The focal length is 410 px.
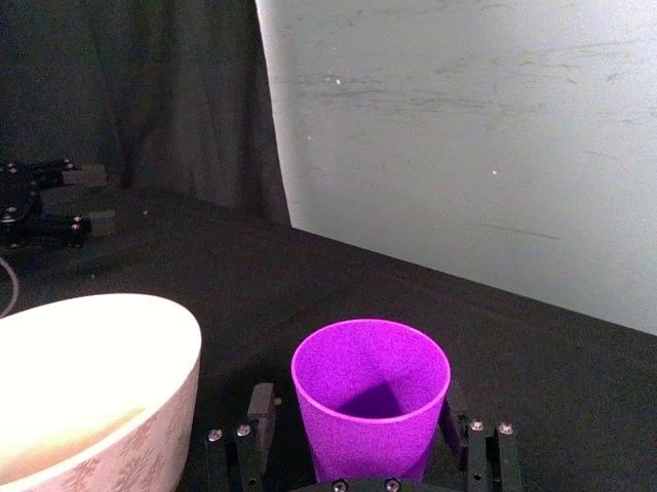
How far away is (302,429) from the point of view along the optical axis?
0.792ft

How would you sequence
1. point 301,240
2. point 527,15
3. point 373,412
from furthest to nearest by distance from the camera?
point 527,15 → point 301,240 → point 373,412

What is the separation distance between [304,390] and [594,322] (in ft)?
0.922

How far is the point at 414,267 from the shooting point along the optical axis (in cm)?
42.3

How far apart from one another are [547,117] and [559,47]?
8.9 cm

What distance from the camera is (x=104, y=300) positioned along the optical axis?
237mm

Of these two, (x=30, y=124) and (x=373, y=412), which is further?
(x=30, y=124)

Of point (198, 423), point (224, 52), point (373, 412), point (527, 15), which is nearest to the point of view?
point (373, 412)

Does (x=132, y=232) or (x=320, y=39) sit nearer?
(x=132, y=232)

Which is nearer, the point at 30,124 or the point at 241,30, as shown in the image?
the point at 30,124

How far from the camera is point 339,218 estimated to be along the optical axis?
90.9 centimetres

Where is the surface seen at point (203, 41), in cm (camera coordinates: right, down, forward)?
(-25.1, -41.6, 81.1)

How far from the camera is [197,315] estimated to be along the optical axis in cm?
36.5

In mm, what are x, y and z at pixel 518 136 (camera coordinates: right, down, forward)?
(287, -165, 603)

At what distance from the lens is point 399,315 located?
1.139ft

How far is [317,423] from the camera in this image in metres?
0.154

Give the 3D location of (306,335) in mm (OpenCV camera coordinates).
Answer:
(-17, 72, 328)

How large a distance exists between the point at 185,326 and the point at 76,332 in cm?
7.3

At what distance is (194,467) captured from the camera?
22.2 cm

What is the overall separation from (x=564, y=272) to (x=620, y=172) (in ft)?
0.547

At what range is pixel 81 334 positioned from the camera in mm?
234

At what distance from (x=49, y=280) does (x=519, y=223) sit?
0.651 m

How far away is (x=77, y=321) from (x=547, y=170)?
0.612m
